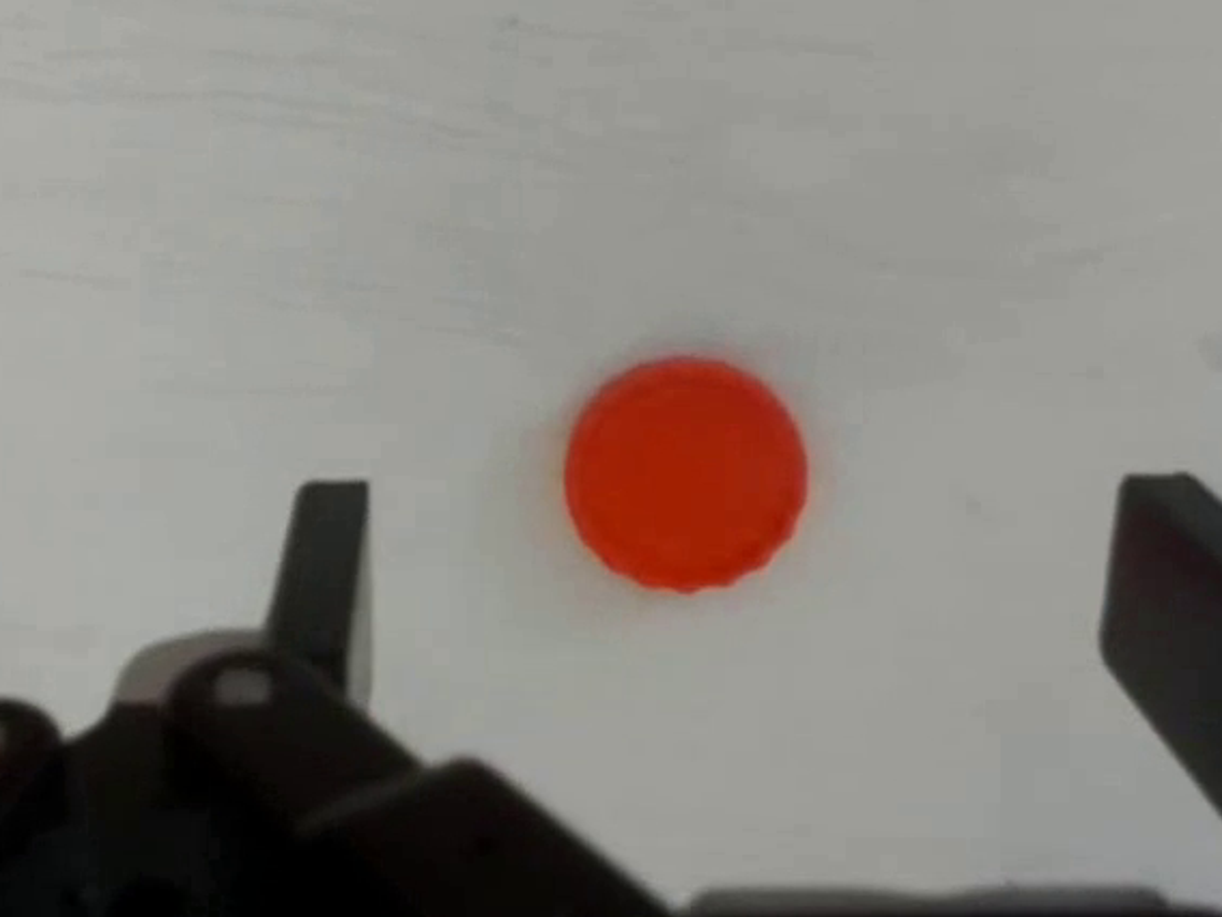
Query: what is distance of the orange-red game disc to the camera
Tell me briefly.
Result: Looks like 209 millimeters.
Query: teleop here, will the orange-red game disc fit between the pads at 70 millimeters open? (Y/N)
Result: Y
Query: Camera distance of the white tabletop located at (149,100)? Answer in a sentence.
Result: It's 205 millimeters away.
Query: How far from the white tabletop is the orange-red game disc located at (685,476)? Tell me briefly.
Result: Just about 86 millimeters.
